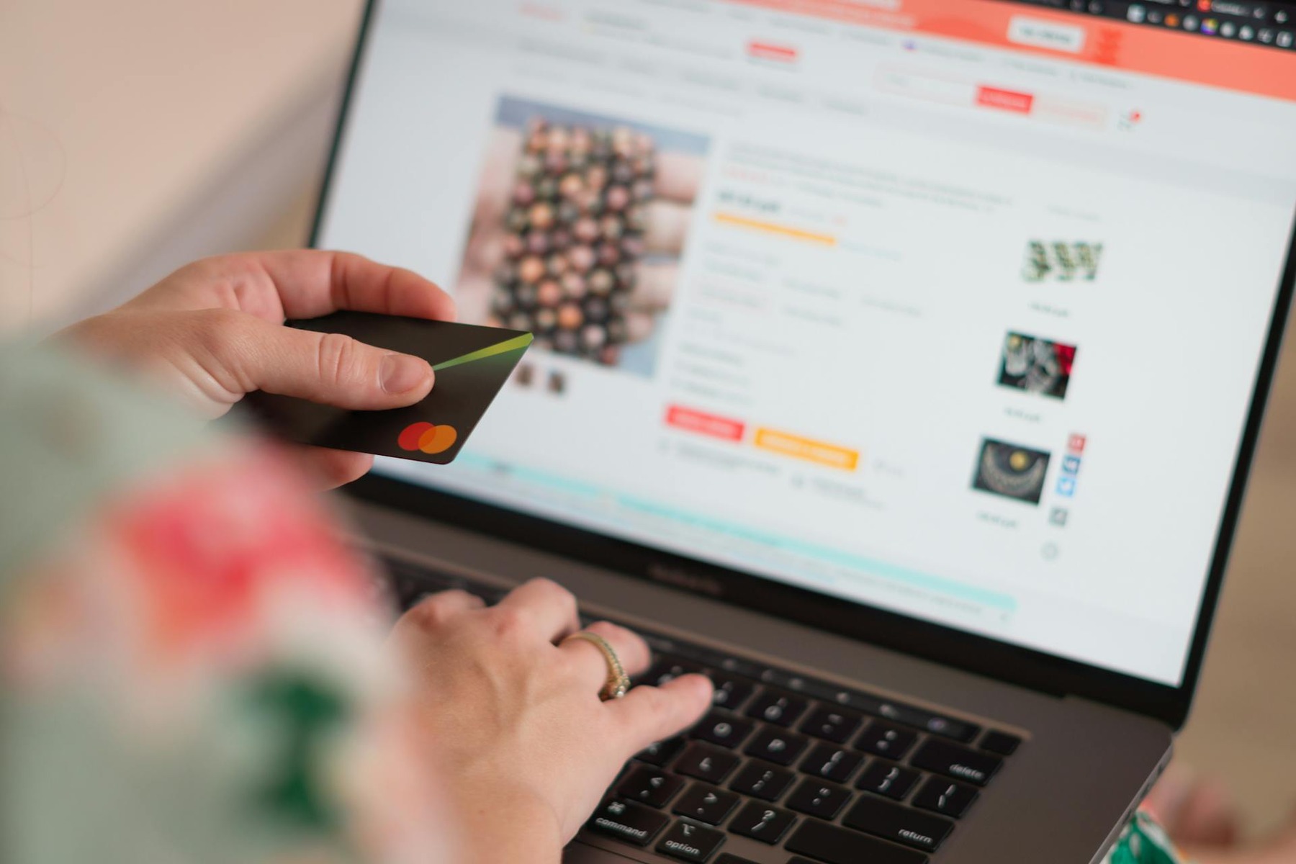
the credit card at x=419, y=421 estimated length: 3.5 in
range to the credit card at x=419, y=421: 18.9 in
